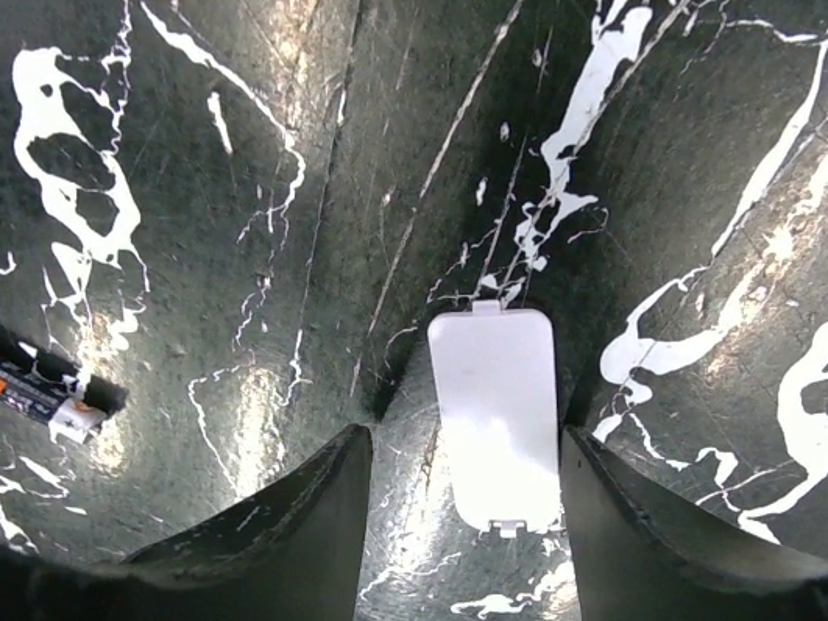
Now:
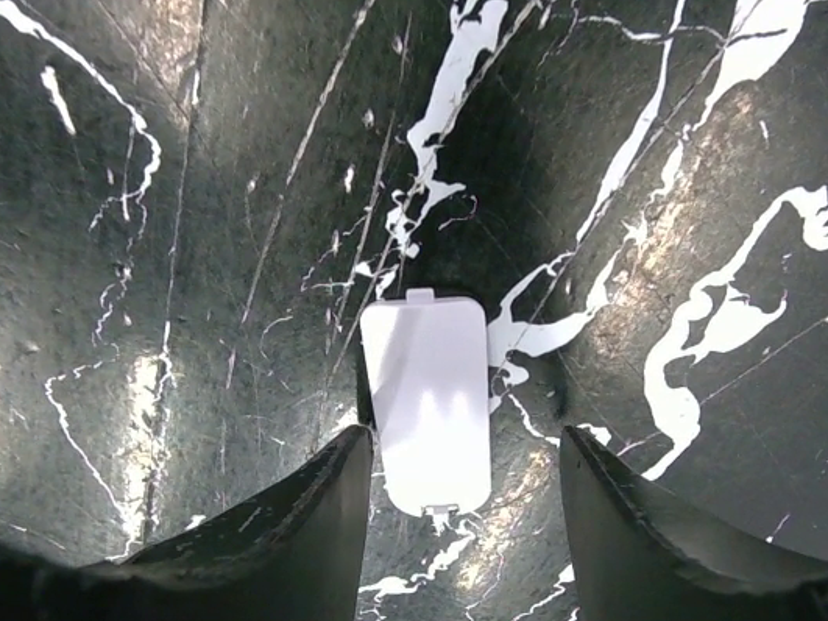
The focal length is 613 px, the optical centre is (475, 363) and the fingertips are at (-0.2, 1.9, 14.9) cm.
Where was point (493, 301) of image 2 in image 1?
[619, 317]
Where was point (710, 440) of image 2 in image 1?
out of view
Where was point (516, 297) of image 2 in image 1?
[644, 312]
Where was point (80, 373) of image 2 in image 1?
[219, 376]
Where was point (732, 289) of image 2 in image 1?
out of view
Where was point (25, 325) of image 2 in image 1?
[176, 330]
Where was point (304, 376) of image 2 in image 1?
[424, 387]
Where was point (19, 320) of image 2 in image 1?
[171, 325]
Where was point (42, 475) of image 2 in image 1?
[180, 470]
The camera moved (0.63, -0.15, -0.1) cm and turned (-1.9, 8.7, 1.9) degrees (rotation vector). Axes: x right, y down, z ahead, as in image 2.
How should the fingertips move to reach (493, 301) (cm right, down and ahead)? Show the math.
Match in image 1: (619, 317)
Lens distortion: small
With the camera's turn undone = (619, 317) rotated by (1.9, -8.7, -1.9) degrees = (522, 295)
Disparity in x = 522 - 493 = 29 px
Pixels from centre = 522 - 475 = 47 px
Depth = (focal length * move right - pixels from centre * move ahead) / disparity = (613 * 0.63 - 47 * (-0.1)) / 29 = (386.19 - (-4.7)) / 29 = 390.89 / 29 = 13.5 cm
Right of the camera = (x - centre x) * depth / focal length = (493 - 475) * 13.5 / 613 = 0.4 cm
Down from the camera = (y - centre y) * depth / focal length = (301 - 363) * 13.5 / 613 = -1.4 cm
Offset = (right, down, depth) - fingertips = (0.4, -1.4, 13.5) - (-0.2, 1.9, 14.9) = (0.6, -3.3, -1.4) cm
Between the fingers? no
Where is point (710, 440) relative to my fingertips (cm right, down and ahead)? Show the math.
Match in image 1: out of view, so can't triangulate
Estimated depth: about 16.1 cm
Right of the camera = (x - centre x) * depth / focal length = (710 - 475) * 16.1 / 613 = 6.2 cm
Down from the camera = (y - centre y) * depth / focal length = (440 - 363) * 16.1 / 613 = 2.0 cm
Offset = (right, down, depth) - fingertips = (6.2, 2.0, 16.1) - (-0.2, 1.9, 14.9) = (6.4, 0.1, 1.2) cm
Between the fingers? no
